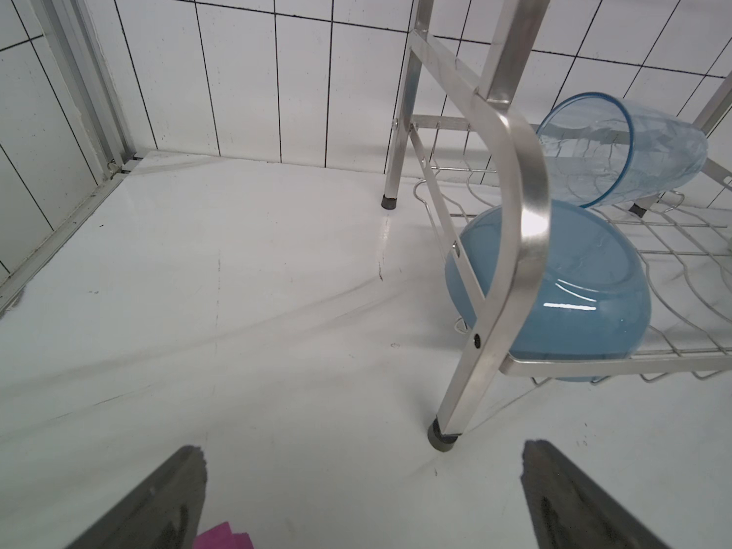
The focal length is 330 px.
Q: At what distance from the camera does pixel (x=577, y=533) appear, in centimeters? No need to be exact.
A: Looks like 7 cm.
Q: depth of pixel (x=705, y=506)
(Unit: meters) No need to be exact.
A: Roughly 0.20 m.
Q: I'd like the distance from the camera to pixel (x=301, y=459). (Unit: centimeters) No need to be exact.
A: About 18 cm from the camera.
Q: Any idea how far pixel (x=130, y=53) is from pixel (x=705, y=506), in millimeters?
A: About 581 mm.
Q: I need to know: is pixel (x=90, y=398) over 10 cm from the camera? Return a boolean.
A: True
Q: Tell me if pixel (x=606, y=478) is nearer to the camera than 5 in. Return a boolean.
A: False
